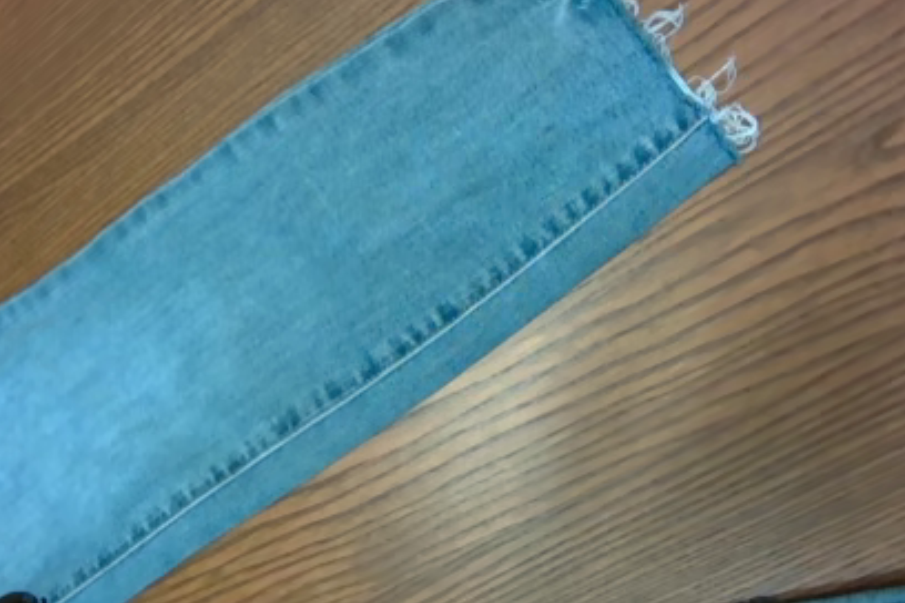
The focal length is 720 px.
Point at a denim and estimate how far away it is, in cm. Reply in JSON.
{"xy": [418, 198], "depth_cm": 33.1}
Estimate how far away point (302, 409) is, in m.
0.357
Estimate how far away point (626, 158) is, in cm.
30.2
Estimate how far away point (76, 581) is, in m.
0.404
